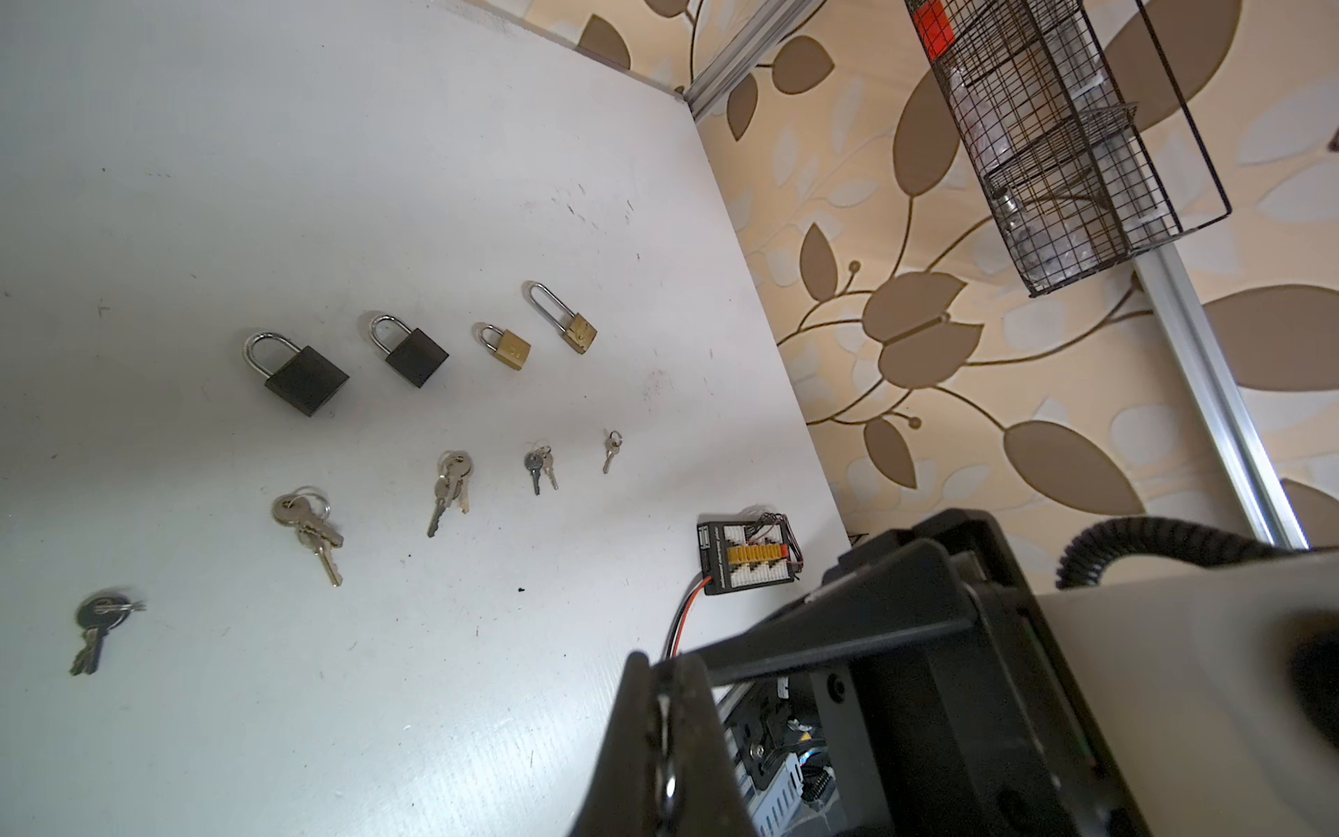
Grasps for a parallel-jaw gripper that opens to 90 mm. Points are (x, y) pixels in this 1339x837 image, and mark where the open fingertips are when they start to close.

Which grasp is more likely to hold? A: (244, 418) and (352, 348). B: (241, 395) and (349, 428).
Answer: A

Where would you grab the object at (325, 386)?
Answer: [[264, 412], [331, 347]]

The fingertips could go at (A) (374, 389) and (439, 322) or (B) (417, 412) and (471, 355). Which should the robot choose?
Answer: A

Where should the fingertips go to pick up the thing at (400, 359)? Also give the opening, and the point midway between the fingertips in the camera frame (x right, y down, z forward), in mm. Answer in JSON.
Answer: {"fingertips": [[379, 377], [430, 329]], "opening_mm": 54, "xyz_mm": [-189, -44, 335]}

